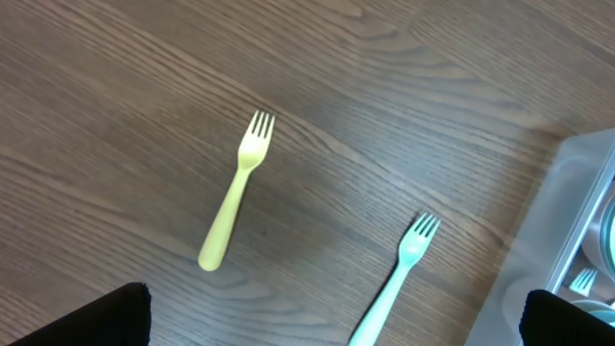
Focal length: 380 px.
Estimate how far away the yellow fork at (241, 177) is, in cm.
36.4
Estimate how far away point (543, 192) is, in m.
0.376
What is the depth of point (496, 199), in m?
0.381
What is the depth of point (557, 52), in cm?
38.1
